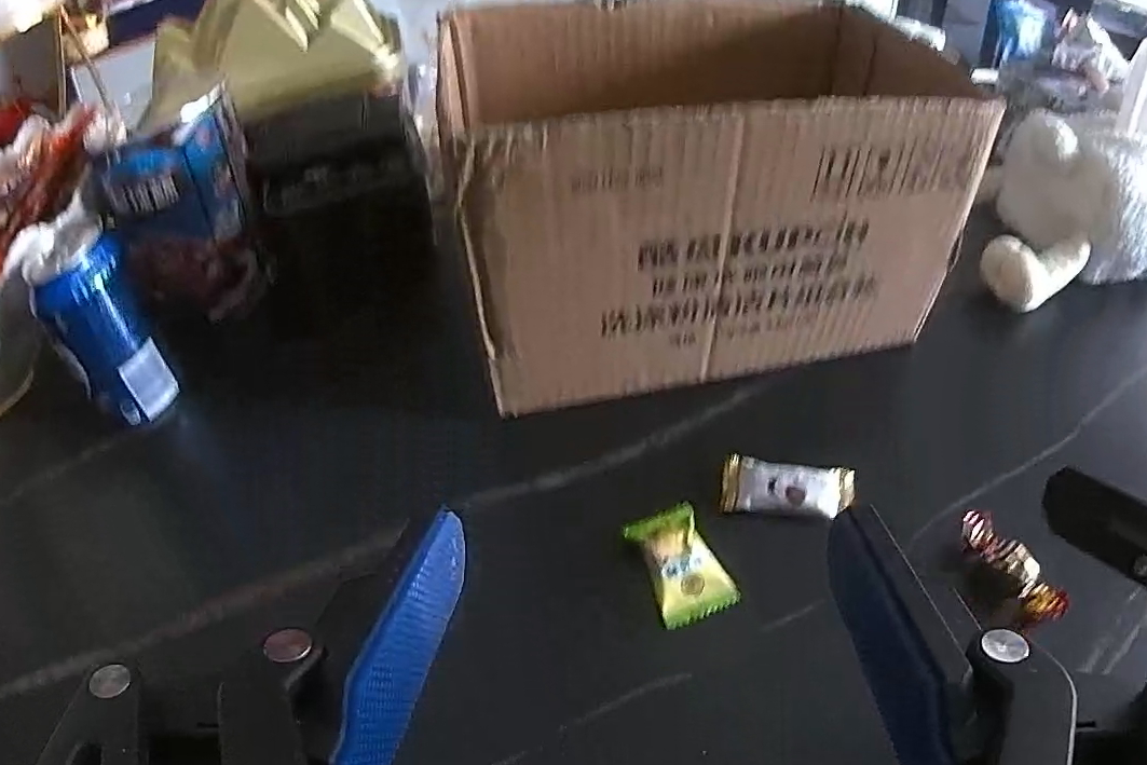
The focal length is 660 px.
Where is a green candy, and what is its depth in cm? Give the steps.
Location: (682, 562)
Edge pixels: (648, 579), (712, 552)
Apparent span = √((712 − 648)² + (579 − 552)²) = 69 px
True span ≈ 2.7 cm
Distance from the camera = focal length × true span ÷ apparent span = 660 × 2.7 ÷ 69 = 25.8 cm
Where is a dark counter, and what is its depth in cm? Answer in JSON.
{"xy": [112, 538], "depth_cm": 24.3}
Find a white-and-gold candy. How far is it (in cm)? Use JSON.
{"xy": [787, 483], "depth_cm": 27.7}
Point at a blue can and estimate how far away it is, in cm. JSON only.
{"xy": [104, 328], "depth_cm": 24.6}
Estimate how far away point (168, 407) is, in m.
0.303
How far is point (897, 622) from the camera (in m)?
0.081
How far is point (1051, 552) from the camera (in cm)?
25.7
